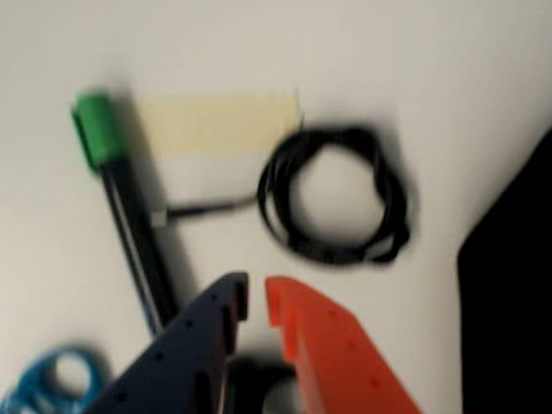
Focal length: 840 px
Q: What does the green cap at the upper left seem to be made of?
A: The green cap seems to be made of plastic.
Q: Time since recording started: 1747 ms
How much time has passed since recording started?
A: 1747 ms have passed since recording started.
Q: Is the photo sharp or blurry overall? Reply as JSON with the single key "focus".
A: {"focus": "blurry"}
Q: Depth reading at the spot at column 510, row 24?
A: 13.5 inches
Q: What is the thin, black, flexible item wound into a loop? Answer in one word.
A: Cable
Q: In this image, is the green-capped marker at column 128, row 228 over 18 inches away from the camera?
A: no
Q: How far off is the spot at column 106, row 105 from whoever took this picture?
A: 13.3 inches
